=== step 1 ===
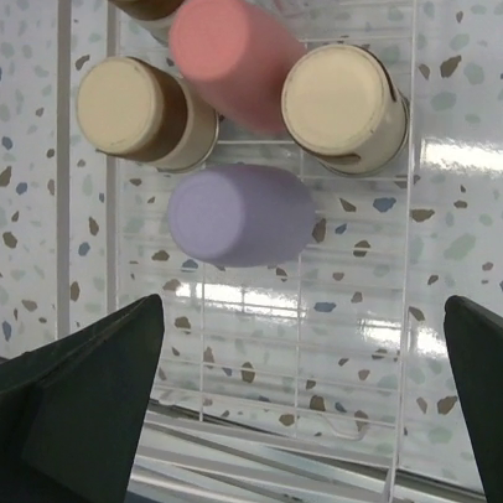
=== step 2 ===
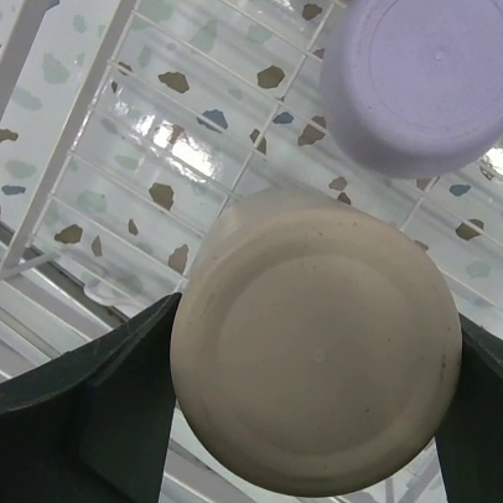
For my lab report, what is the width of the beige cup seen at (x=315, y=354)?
I'd put it at 2.5 inches.
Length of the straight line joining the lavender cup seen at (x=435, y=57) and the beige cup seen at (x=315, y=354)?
~3.3 inches
